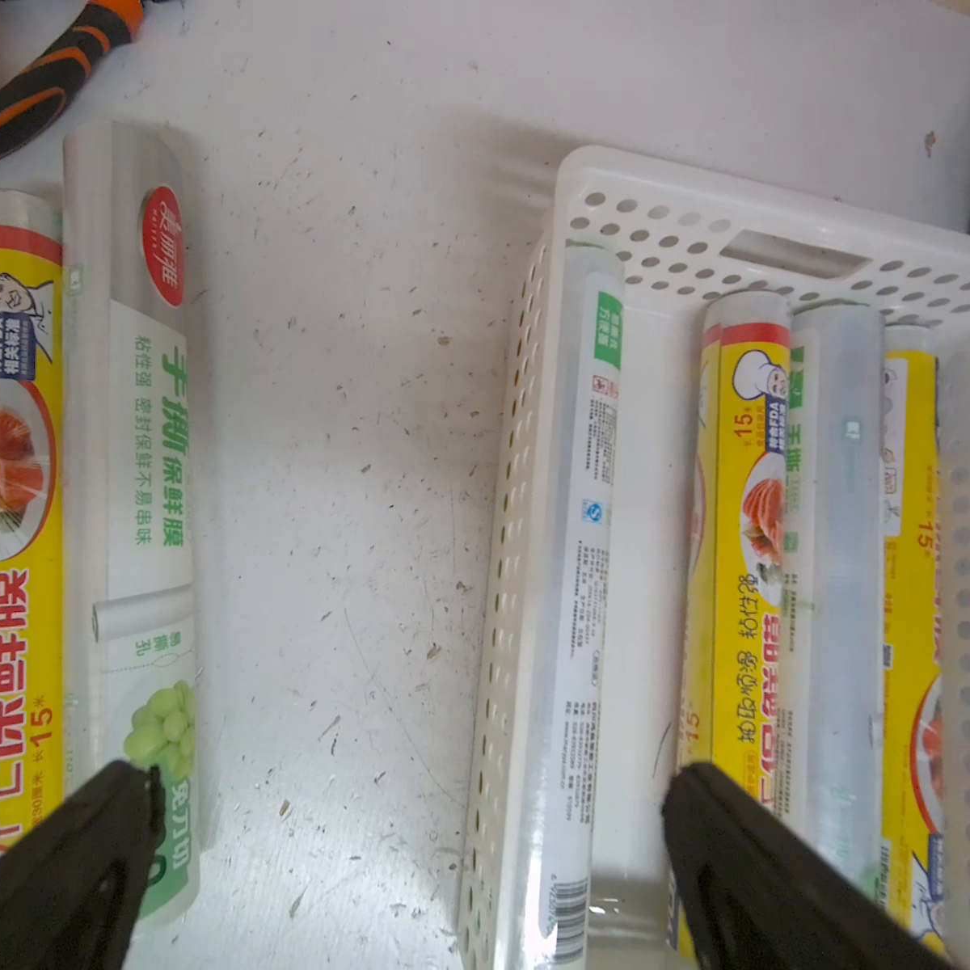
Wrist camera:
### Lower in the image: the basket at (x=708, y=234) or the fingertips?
the fingertips

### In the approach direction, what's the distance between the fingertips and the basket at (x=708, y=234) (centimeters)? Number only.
20.6

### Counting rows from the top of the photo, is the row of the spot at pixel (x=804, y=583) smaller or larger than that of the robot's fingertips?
smaller

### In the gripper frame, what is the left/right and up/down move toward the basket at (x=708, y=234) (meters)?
right: 0.135, up: 0.071

